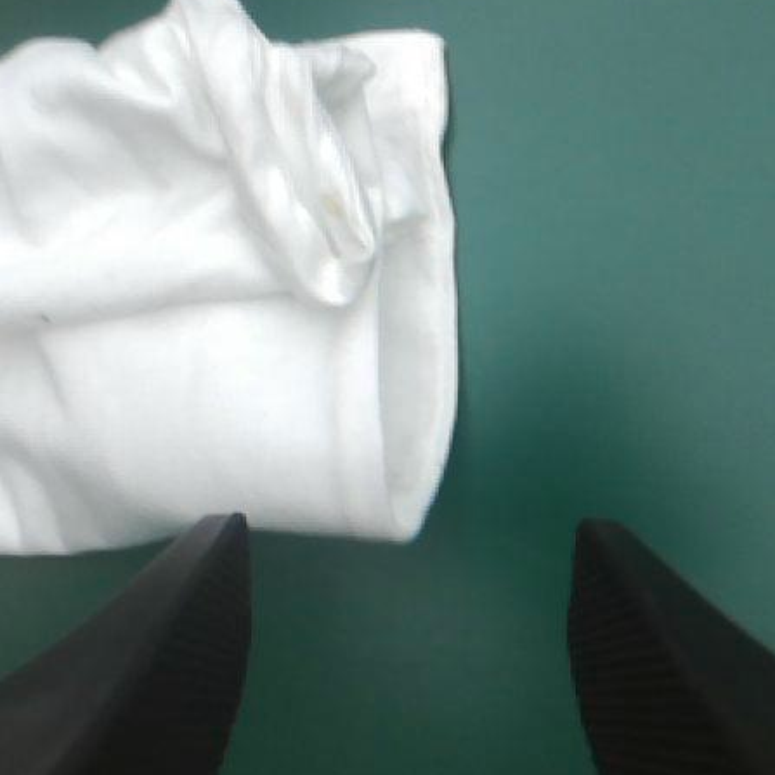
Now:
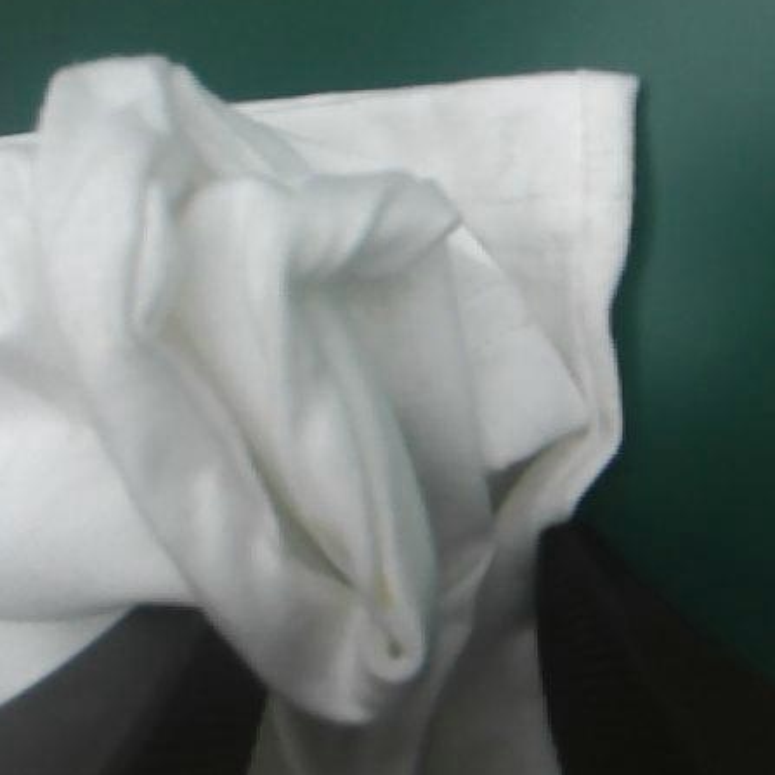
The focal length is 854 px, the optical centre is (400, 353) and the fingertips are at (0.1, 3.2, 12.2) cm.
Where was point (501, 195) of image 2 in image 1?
[380, 91]
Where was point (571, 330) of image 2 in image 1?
[421, 159]
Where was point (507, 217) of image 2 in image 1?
[384, 104]
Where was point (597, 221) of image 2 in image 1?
[432, 101]
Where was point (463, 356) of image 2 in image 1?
[373, 154]
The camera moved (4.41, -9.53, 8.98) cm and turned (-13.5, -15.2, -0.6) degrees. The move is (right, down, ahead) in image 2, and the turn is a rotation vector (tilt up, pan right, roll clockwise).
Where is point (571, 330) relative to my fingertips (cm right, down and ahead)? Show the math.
In image 1: (421, 159)
Lens distortion: small
Corrected for the turn = (421, 159) rotated by (13.5, 15.2, 0.6) degrees = (672, -84)
Disparity in y = -84 − 330 = -414 px
Pixels from centre = -84 − 353 = -437 px
Depth = (focal length × move down − pixels from centre × move ahead) ÷ disparity = (854 × (-9.53) − (-437) × 8.98) ÷ (-414) = (-8138.62 − (-3924.26)) ÷ (-414) = -4214.36 ÷ (-414) = 10.2 cm
Right of the camera = (x − centre x) × depth ÷ focal length = (571 − 400) × 10.2 ÷ 854 = 2.0 cm
Down from the camera = (y − centre y) × depth ÷ focal length = (330 − 353) × 10.2 ÷ 854 = -0.3 cm
Offset = (right, down, depth) − fingertips = (2.0, -0.3, 10.2) − (0.1, 3.2, 12.2) = (1.9, -3.5, -2.0) cm
Between the fingers? no
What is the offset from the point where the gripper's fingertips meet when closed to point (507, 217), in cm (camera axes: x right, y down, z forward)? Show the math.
In image 1: (384, 104)
Lens distortion: small
Corrected for the turn = (384, 104) rotated by (13.5, 15.2, 0.6) degrees = (631, -148)
Disparity in y = -148 − 217 = -365 px
Pixels from centre = -148 − 353 = -501 px
Depth = (focal length × move down − pixels from centre × move ahead) ÷ disparity = (854 × (-9.53) − (-501) × 8.98) ÷ (-365) = (-8138.62 − (-4498.98)) ÷ (-365) = -3639.64 ÷ (-365) = 10.0 cm
Right of the camera = (x − centre x) × depth ÷ focal length = (507 − 400) × 10.0 ÷ 854 = 1.3 cm
Down from the camera = (y − centre y) × depth ÷ focal length = (217 − 353) × 10.0 ÷ 854 = -1.6 cm
Offset = (right, down, depth) − fingertips = (1.3, -1.6, 10.0) − (0.1, 3.2, 12.2) = (1.2, -4.8, -2.2) cm
Between the fingers? no
